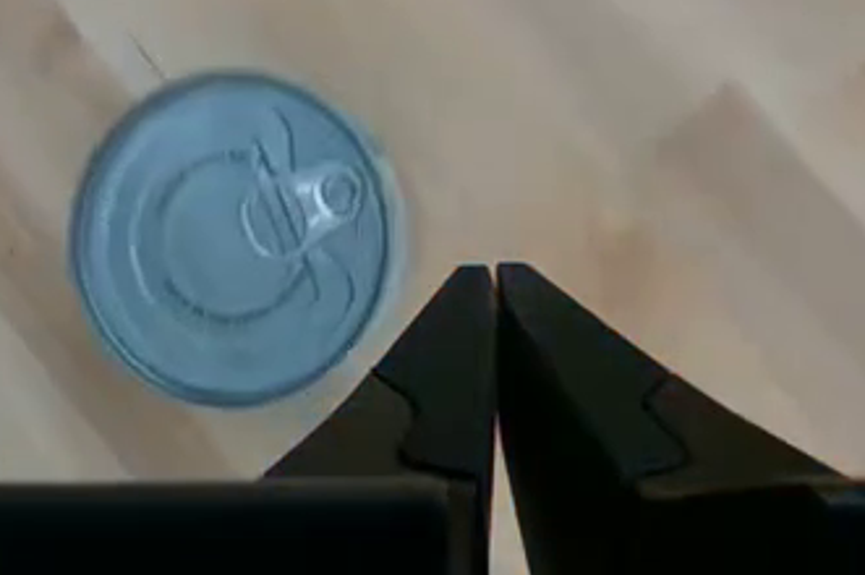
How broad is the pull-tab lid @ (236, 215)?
3.3 in
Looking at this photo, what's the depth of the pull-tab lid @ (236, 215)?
8.5 in
